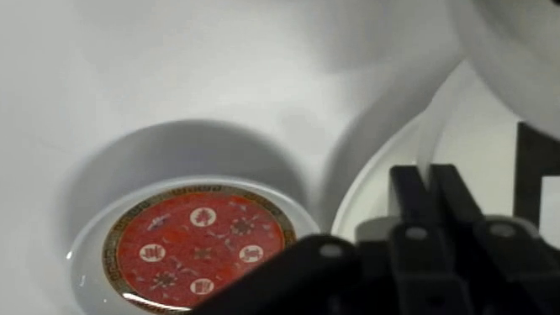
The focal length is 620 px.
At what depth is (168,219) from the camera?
0.21 meters

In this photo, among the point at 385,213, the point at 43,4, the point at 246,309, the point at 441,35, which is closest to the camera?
the point at 246,309

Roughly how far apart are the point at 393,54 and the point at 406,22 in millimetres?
11

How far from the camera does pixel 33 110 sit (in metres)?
0.19

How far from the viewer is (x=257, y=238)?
22.4 cm

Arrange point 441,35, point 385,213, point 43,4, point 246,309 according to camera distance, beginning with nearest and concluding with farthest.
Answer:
point 246,309
point 43,4
point 441,35
point 385,213

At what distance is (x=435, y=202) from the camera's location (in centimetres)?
15.4

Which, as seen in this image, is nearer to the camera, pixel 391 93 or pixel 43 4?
pixel 43 4

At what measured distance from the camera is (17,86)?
180 millimetres

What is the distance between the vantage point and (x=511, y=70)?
6.99 inches

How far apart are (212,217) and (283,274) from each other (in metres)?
0.10

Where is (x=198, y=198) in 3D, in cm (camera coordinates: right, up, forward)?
(-2.7, -1.4, 20.8)

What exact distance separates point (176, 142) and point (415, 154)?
0.08 metres

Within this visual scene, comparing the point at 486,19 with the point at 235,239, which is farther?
the point at 235,239

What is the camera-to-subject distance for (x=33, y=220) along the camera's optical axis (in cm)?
21.1

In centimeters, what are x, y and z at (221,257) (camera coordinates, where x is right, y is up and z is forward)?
(-2.1, -3.6, 22.7)

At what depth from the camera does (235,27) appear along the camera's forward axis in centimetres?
17.9

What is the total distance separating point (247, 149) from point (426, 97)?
63 mm

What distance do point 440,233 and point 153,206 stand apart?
108 mm

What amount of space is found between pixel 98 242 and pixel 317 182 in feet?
0.25

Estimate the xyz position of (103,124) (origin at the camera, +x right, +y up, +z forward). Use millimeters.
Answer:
(-54, 10, 192)

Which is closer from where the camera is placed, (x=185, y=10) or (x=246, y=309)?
(x=246, y=309)

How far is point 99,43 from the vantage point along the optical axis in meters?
0.18
